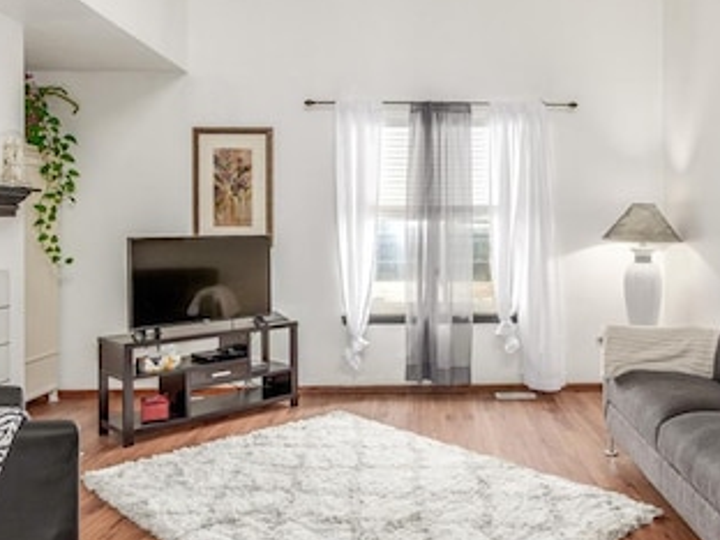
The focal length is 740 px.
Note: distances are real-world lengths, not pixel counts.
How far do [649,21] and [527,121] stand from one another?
116 centimetres

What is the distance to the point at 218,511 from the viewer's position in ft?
10.7

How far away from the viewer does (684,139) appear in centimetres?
468

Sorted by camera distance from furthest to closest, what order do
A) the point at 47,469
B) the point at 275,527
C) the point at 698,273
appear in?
1. the point at 698,273
2. the point at 275,527
3. the point at 47,469

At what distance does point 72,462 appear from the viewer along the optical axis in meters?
2.31

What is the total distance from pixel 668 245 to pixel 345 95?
8.13ft

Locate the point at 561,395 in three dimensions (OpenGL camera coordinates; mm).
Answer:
(1416, -867, -5130)

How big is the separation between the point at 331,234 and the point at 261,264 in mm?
592

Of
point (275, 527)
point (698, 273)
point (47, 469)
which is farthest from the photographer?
point (698, 273)

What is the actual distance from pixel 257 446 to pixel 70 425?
75.6 inches

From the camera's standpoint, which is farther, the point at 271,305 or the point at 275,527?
the point at 271,305

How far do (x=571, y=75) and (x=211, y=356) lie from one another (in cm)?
310

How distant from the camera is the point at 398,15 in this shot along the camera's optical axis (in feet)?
16.9

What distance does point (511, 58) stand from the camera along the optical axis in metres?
5.11

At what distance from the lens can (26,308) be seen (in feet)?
16.5

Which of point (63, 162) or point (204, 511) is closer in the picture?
point (204, 511)

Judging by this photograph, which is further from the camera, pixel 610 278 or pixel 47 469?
pixel 610 278

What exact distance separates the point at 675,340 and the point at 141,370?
2.97 meters

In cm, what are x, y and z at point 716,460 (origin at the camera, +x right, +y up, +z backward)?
(120, -64, -244)

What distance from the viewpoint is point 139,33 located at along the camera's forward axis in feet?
14.0

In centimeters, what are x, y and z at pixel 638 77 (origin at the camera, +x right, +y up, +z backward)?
(199, 138, -506)

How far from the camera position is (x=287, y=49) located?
5.21m

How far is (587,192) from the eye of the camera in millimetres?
5120
